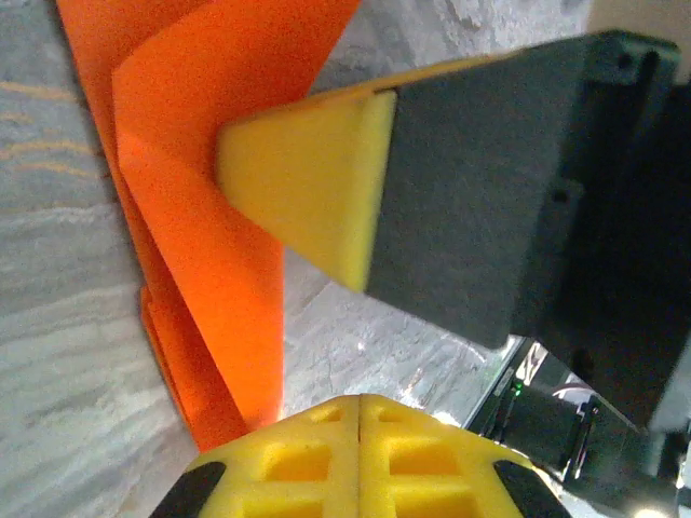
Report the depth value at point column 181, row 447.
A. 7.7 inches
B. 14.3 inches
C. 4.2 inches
C

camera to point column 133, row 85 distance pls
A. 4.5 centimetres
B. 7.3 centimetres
B

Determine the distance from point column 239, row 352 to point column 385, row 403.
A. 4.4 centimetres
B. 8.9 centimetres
A

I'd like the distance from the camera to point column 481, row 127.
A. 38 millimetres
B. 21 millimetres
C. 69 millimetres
C

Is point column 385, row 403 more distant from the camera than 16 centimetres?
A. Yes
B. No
B

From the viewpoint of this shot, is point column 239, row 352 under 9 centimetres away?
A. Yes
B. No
B

